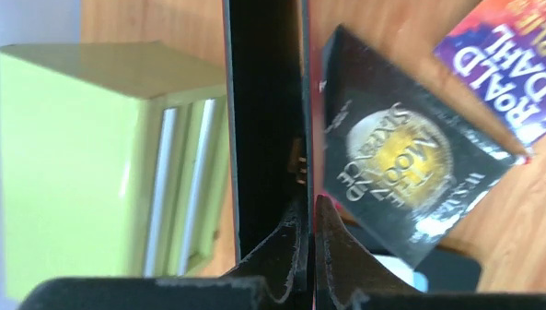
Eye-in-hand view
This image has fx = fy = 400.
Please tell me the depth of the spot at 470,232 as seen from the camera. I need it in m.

0.404 m or so.

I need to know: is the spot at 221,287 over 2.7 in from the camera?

no

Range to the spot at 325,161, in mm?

The camera is 426 mm from the spot at 325,161.

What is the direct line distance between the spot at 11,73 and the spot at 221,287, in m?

Looks like 0.404 m.

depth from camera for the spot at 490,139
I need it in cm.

Close to 34.9 cm.

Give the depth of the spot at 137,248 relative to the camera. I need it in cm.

I'd say 41.3 cm.

